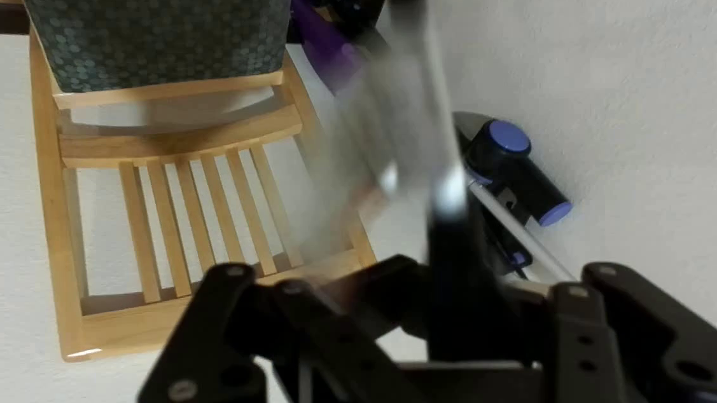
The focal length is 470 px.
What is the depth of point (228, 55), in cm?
81.0
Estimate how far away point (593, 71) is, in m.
0.77
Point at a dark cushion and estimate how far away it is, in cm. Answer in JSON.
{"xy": [127, 36], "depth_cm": 71.2}
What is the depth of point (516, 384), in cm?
9.1
